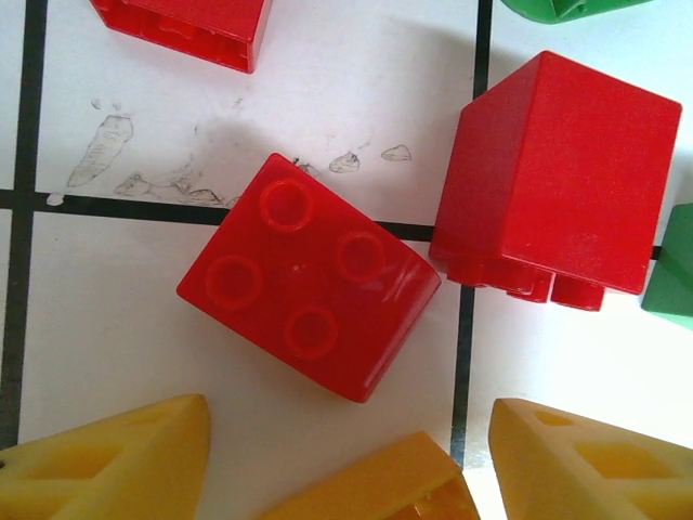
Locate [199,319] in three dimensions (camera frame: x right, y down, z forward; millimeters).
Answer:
(-32, 12, 94)

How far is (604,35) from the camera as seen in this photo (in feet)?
0.376

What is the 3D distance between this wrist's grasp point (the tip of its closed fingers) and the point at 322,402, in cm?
0.9

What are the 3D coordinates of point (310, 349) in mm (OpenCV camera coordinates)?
(-6, 16, 77)

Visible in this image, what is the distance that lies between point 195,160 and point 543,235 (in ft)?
0.238

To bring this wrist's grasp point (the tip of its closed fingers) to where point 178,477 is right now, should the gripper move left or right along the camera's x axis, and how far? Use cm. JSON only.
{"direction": "left", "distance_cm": 3.2}

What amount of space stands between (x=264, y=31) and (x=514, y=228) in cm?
7.0

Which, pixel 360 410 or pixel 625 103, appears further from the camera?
pixel 360 410

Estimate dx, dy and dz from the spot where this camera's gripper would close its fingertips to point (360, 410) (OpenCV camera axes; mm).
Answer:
(2, 1, 8)

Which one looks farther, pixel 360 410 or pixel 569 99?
pixel 360 410

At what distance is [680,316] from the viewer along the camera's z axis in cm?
11.0

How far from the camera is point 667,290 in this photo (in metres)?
0.113

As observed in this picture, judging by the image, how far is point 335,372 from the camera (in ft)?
0.271

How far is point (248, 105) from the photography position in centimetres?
9.6

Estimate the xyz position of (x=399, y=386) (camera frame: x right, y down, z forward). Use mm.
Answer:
(13, 30, 103)

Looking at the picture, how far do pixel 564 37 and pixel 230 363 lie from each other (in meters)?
0.118

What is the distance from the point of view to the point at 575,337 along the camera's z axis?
0.372 feet

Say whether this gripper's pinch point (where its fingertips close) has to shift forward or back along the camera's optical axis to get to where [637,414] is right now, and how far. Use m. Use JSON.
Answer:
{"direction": "forward", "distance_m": 0.024}

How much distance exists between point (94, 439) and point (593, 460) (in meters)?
0.084

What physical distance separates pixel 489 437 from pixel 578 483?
0.035 m

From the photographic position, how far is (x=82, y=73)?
0.292ft

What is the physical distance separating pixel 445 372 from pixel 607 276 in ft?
0.143

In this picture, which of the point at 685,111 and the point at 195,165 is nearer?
the point at 195,165

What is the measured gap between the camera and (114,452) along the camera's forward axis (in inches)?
2.78

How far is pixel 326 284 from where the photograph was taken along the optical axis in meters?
0.080
